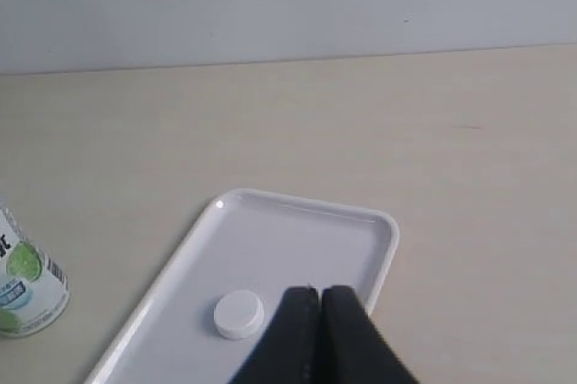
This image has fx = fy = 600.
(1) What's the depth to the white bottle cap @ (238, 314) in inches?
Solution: 19.1
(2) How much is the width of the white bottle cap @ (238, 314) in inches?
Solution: 1.6
